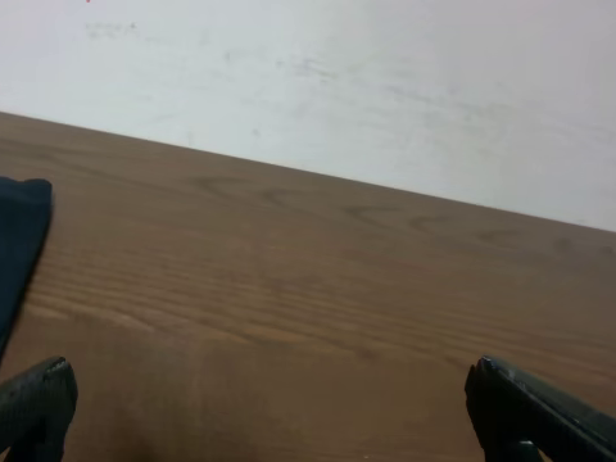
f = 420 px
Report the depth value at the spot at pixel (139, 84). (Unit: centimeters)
Around 53.2cm.
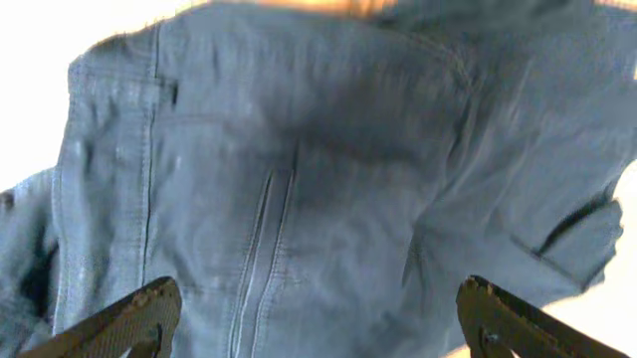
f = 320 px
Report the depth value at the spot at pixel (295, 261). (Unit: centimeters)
Around 21.0cm.
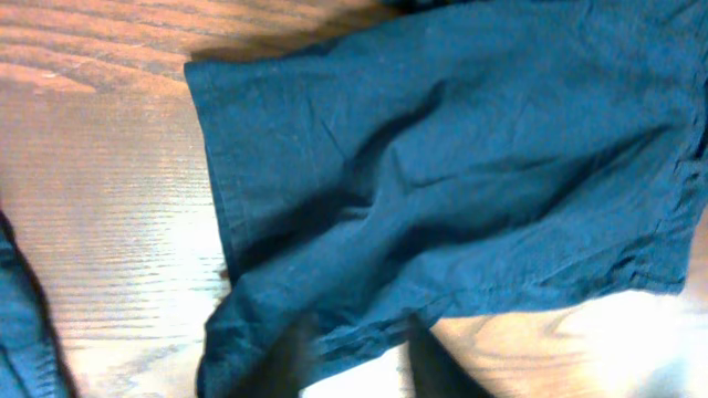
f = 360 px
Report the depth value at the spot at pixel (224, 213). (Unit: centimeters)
Around 25.3cm.
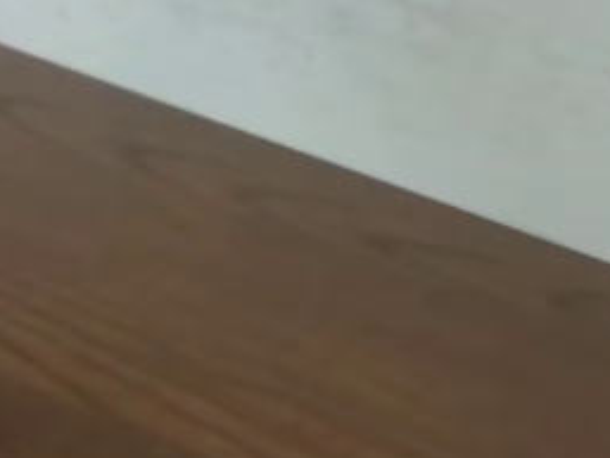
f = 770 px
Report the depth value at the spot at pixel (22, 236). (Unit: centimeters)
Around 46.6cm.
